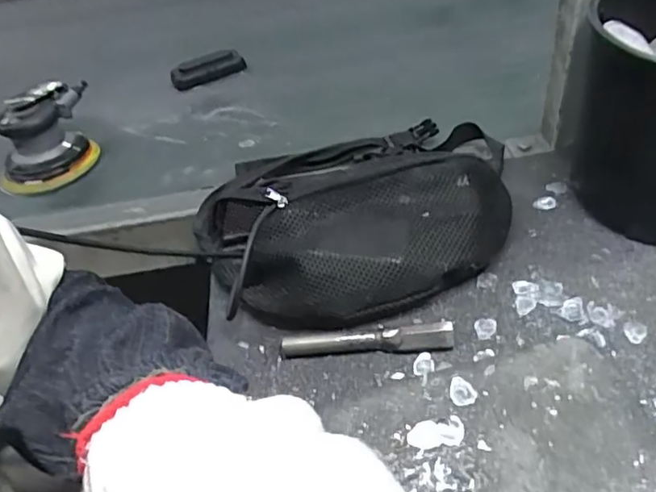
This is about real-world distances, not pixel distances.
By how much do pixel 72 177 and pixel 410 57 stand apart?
574 mm

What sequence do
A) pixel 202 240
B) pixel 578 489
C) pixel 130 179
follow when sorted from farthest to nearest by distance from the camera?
pixel 130 179 → pixel 202 240 → pixel 578 489

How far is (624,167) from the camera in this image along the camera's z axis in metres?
0.47

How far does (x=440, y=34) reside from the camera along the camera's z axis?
3.201 ft

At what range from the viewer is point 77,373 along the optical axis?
254mm

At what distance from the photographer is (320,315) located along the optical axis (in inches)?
17.91

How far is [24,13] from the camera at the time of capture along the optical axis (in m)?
1.58

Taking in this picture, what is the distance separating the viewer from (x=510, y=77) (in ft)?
2.50

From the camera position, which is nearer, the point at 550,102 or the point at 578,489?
the point at 578,489

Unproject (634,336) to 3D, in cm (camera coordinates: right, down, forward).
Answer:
(23.9, 7.1, 42.2)

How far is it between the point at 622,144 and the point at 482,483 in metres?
0.31

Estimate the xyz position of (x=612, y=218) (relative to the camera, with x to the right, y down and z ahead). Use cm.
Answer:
(26.9, -2.6, 50.9)

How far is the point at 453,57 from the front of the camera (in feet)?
2.92

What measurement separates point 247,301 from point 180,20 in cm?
104.9

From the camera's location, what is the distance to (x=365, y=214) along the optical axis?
474 millimetres

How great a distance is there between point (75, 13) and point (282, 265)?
1.39 meters

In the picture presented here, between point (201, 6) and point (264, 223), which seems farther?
point (201, 6)

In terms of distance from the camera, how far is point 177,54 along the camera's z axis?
1298 millimetres

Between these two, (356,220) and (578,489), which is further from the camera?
(356,220)

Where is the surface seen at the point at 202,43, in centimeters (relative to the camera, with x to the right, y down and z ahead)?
(-28.2, -45.8, 125.1)

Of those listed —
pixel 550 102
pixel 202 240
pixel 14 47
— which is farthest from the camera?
pixel 14 47

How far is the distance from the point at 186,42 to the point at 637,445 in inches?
48.41

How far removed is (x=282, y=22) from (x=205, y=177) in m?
0.65
